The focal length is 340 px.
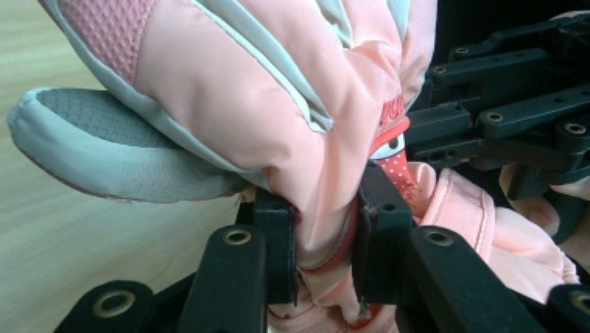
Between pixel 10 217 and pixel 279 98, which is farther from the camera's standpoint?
pixel 10 217

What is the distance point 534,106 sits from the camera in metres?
0.123

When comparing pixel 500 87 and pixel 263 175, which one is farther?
pixel 500 87

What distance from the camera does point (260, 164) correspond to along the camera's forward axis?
80mm

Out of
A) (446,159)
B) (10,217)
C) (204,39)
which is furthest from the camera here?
(10,217)

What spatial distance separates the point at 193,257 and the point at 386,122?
0.195 metres

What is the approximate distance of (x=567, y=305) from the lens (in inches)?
2.21

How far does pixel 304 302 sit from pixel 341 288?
0.017 meters

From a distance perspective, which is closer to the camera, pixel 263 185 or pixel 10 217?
pixel 263 185

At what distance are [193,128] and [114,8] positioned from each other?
0.029 metres

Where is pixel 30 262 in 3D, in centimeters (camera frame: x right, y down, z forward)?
(-15.5, 5.6, 19.2)

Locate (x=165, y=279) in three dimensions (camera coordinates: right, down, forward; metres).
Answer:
(-0.088, 0.077, 0.226)

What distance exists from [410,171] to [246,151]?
0.055 meters

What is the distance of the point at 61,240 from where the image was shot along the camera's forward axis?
8.09 inches

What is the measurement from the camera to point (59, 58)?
0.271 m

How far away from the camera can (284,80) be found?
7.9 cm

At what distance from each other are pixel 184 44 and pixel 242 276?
0.050 m

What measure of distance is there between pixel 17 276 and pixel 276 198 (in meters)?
0.191

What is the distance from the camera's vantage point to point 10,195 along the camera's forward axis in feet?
0.668

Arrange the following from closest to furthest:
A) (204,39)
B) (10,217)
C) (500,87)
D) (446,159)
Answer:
(204,39), (446,159), (500,87), (10,217)

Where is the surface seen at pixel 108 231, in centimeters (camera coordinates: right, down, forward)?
(-12.6, 4.4, 22.2)

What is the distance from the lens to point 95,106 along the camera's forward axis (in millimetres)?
78

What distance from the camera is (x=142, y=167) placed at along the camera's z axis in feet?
0.269
